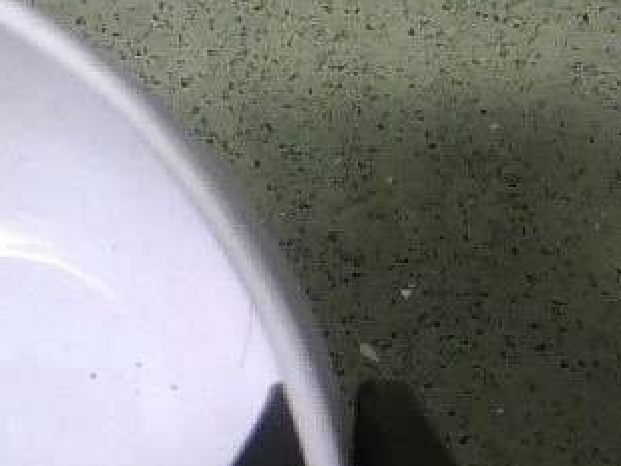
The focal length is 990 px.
Question: which one closer to camera, the spot at pixel (x=543, y=9) or the spot at pixel (x=35, y=173)?
Options: the spot at pixel (x=543, y=9) | the spot at pixel (x=35, y=173)
Answer: the spot at pixel (x=35, y=173)

Question: Which is nearer in depth, the spot at pixel (x=306, y=290) or the spot at pixel (x=39, y=446)?
Options: the spot at pixel (x=39, y=446) | the spot at pixel (x=306, y=290)
Answer: the spot at pixel (x=39, y=446)

Question: Next, the distance between the spot at pixel (x=543, y=9) and the spot at pixel (x=348, y=394).
Options: 8.5 centimetres | 15.0 centimetres
Answer: 15.0 centimetres

Question: Find the depth of the spot at pixel (x=394, y=270).
Options: 32.5 centimetres | 11.0 centimetres | 18.9 centimetres | 6.4 centimetres
Answer: 32.5 centimetres

Question: What's the depth to the spot at pixel (x=342, y=326)?
Options: 8.8 centimetres | 32.2 centimetres | 61.7 centimetres | 16.8 centimetres
Answer: 32.2 centimetres

Question: Estimate how far from the lens the spot at pixel (x=348, y=394) is.
Options: 19.9 centimetres | 12.5 centimetres | 49.9 centimetres | 31.5 centimetres
Answer: 31.5 centimetres

